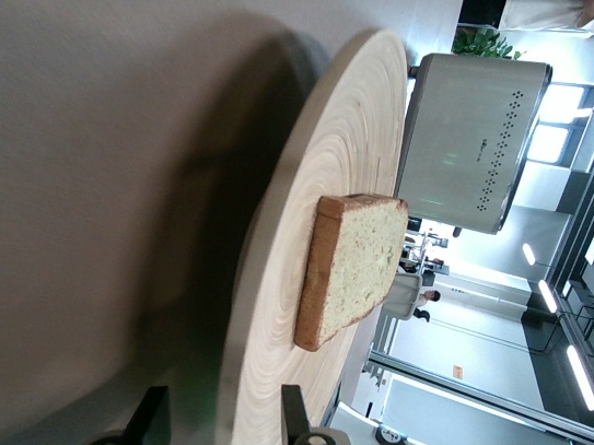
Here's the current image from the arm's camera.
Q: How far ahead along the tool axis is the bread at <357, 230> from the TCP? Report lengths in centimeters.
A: 10.5
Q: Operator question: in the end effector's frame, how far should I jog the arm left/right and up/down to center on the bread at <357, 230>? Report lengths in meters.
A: right by 0.075 / up by 0.065
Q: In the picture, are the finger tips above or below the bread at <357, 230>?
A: below
